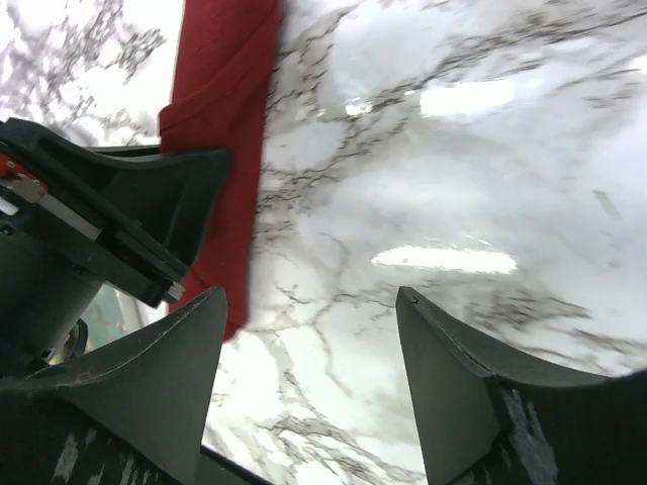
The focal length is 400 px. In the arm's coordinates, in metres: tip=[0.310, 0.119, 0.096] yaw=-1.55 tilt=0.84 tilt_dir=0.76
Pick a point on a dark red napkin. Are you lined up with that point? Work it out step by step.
Dark red napkin: at (227, 39)
Spot straight below the gripper: (407, 245)
Offset right in the picture ≈ -0.084 m
Offset up in the picture ≈ 0.105 m
Picture right, in the arm's axes = (cos(yaw), sin(yaw)) = (cos(-1.55), sin(-1.55)) = (0.021, -1.000)
Picture up, in the arm's axes = (-sin(yaw), cos(yaw)) = (1.000, 0.021)
Move = offset right · picture right + offset up · picture up = -0.084 · (0.021, -1.000) + 0.105 · (1.000, 0.021) = (0.103, 0.086) m
Goal = tip + move = (0.310, 0.119) + (0.103, 0.086) = (0.413, 0.205) m
Length of the move = √(0.103² + 0.086²) = 0.134 m
Lined up (within 0.02 m)? 0.134 ≥ 0.02, so no
